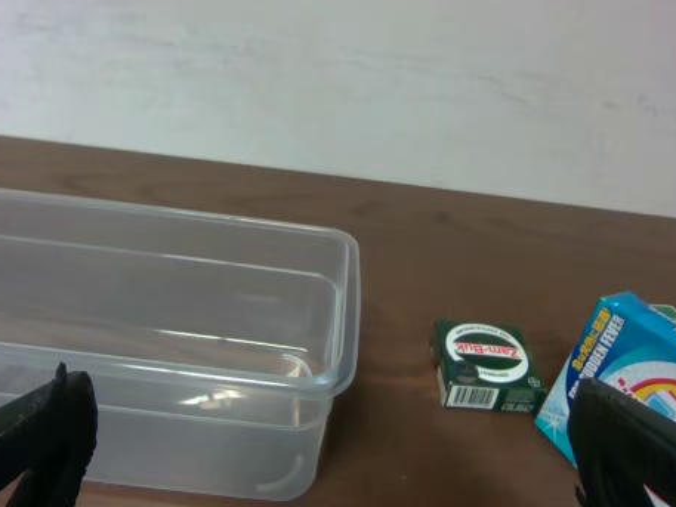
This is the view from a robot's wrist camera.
Say how far the tool tip is from the small green box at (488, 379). Report lengths in cm. Reply in plain English.
Answer:
My estimate: 24.1 cm.
Which way should the end effector shift to line up with the round label at (481, 345), left or right? Reply in plain English.
Answer:
Pretty sure it's right.
Advance the TCP 40 cm along its approach direction: would it remain short of the round label at (481, 345)?
Answer:
Nope.
